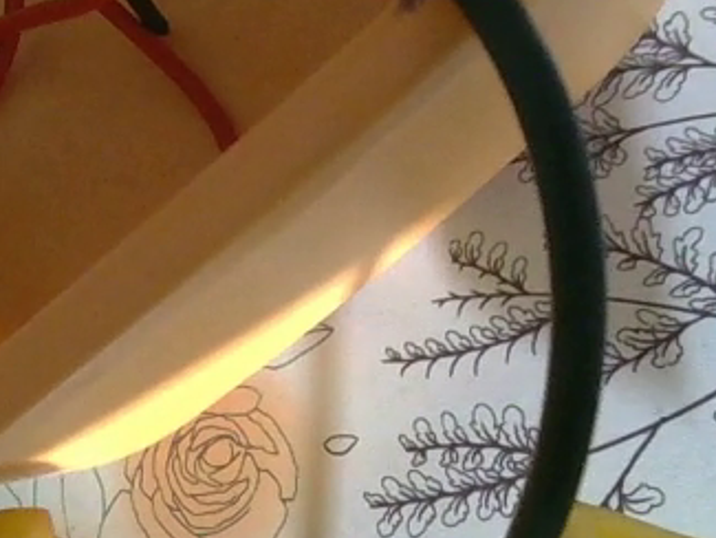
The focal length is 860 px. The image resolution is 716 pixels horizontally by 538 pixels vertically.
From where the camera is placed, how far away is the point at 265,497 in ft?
0.392

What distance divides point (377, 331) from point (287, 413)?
0.67 inches

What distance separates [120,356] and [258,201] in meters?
0.016

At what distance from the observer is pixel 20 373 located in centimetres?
6.3

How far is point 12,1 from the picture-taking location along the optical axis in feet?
0.464

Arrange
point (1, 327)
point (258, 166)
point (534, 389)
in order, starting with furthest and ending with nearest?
point (1, 327) → point (534, 389) → point (258, 166)

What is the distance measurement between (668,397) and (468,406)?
24 millimetres

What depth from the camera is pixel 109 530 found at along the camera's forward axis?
0.410 ft

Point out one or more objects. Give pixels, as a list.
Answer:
- black cable (558,254)

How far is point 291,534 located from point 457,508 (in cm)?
2.3

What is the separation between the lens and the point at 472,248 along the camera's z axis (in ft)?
0.389

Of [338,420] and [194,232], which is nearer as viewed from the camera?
[194,232]

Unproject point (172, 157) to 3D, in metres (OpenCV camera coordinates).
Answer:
(-0.029, -0.017, 0.131)

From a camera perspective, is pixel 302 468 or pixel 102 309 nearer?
pixel 102 309

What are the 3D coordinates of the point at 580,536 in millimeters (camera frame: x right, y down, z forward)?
(21, 25, 85)

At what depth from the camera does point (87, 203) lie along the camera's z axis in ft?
0.438

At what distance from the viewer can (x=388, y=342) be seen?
119mm

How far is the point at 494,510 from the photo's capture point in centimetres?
11.1
